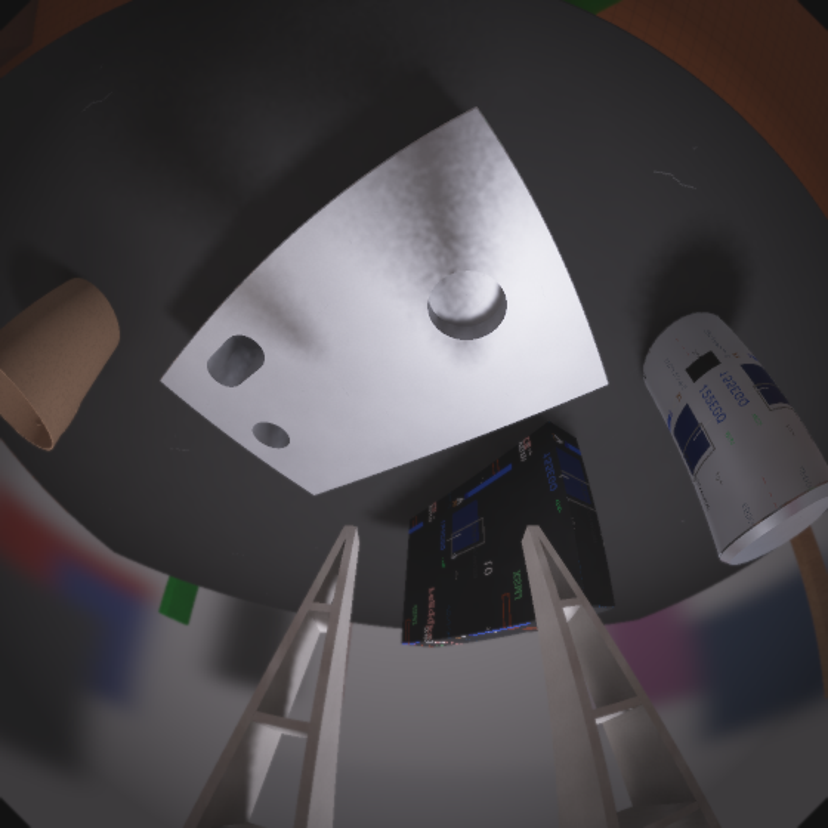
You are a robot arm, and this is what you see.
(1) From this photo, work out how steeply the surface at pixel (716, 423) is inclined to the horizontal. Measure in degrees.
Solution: 90
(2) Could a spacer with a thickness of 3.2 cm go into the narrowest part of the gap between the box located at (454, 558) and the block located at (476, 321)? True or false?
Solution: True.
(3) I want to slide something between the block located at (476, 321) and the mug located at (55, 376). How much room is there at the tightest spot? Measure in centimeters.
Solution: 7.0
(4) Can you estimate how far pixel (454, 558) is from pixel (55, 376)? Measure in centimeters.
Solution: 28.4
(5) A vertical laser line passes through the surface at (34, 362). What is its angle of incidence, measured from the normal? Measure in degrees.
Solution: 87
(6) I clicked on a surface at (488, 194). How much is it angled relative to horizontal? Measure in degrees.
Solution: 0
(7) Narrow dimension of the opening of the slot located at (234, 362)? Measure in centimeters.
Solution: 1.9
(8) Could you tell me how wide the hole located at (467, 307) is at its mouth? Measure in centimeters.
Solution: 2.7
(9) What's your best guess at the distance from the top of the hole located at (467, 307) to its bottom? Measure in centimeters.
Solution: 0.9
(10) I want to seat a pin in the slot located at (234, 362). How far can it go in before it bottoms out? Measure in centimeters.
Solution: 2.9
